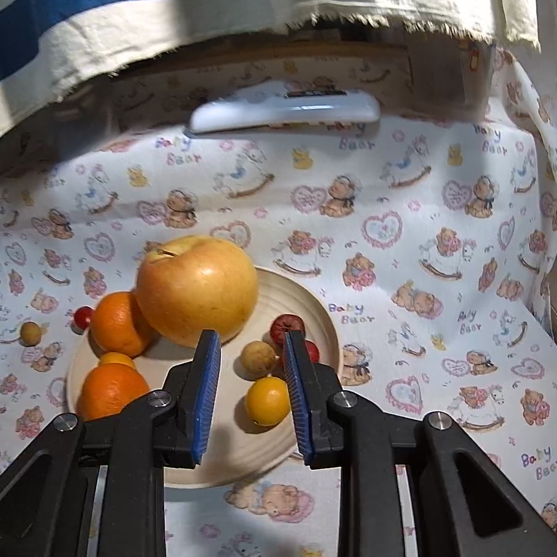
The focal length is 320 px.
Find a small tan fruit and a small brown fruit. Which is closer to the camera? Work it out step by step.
Small tan fruit: at (30, 332), depth ≈ 24.2 cm
Small brown fruit: at (257, 359), depth ≈ 19.4 cm
Comparison: 19.4 < 24.2
Answer: small brown fruit
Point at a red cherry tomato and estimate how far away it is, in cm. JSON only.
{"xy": [82, 317], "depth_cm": 25.4}
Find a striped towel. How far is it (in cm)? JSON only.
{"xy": [97, 14], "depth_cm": 13.1}
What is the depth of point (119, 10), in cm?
13.8
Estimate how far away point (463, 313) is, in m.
0.234
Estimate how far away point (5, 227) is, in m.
0.273
